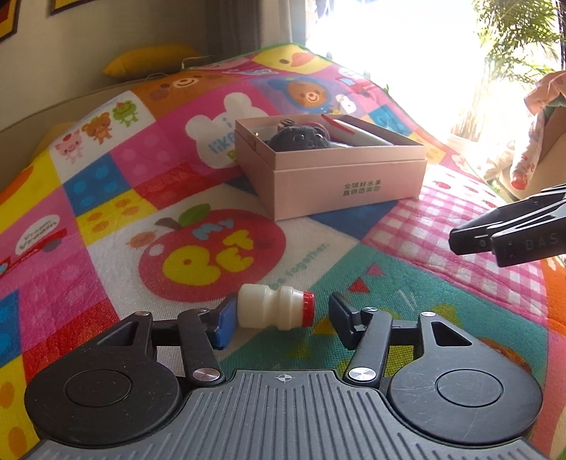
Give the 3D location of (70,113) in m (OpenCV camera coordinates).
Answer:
(-0.838, -0.472, 0.703)

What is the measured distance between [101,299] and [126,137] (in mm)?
313

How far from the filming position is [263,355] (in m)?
0.138

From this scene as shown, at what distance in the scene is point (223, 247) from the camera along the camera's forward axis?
221mm

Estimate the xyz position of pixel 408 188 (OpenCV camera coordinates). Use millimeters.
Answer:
(153, -55, 296)

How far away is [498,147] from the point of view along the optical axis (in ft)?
2.556

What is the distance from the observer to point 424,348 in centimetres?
6.8

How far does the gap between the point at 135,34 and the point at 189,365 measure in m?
1.375

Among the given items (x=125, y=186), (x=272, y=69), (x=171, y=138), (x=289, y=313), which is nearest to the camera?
(x=289, y=313)

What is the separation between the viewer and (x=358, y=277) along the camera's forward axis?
191 millimetres

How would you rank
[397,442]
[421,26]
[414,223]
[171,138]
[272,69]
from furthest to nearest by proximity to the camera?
1. [421,26]
2. [272,69]
3. [171,138]
4. [414,223]
5. [397,442]

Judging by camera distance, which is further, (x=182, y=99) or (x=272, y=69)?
(x=272, y=69)

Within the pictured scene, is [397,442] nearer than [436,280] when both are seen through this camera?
Yes

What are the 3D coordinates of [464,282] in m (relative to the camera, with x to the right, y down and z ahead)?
(0.150, 0.041, 0.179)

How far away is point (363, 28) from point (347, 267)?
293.4 centimetres

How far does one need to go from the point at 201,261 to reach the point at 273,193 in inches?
3.56

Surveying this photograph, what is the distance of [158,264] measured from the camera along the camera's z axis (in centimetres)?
20.1

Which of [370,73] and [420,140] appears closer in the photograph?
[420,140]

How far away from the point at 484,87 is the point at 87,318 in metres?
1.919

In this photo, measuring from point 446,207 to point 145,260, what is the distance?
337mm

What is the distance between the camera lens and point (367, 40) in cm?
208.1

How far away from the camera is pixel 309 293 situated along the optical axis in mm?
140

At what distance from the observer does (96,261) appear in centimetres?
20.3
